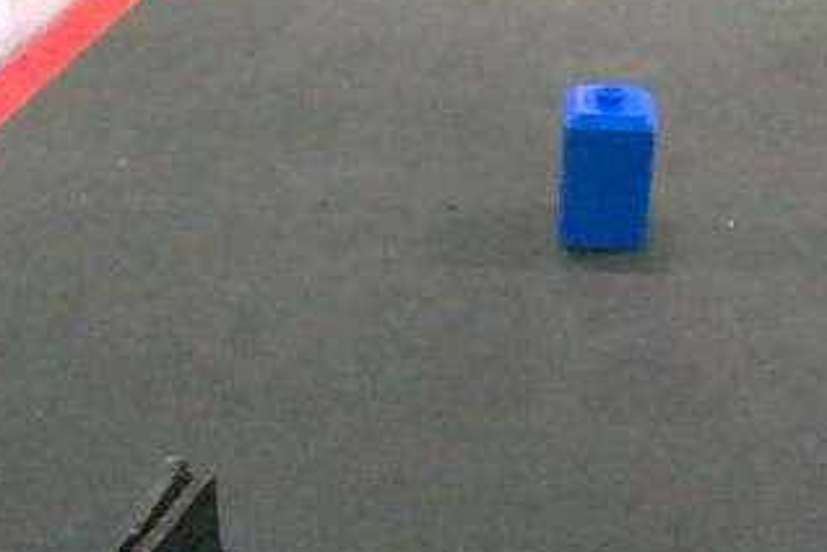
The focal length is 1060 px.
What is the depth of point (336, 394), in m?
0.440
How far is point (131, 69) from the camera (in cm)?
73.2
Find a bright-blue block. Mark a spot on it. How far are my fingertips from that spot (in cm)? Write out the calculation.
Where the fingertips would meet: at (657, 478), depth ≈ 10.0 cm
Bright-blue block: at (602, 193), depth ≈ 53.2 cm
Forward = object depth − fingertip depth = 53.2 − 10.0 = 43.2 cm
Right of the fingertips ≈ 1.0 cm
Down from the fingertips ≈ -4.6 cm
Straight-line distance = √(forward² + right² + down²) = √(43.2² + 1.0² + (-4.6)²) = 43.5 cm
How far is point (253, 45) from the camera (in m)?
0.785
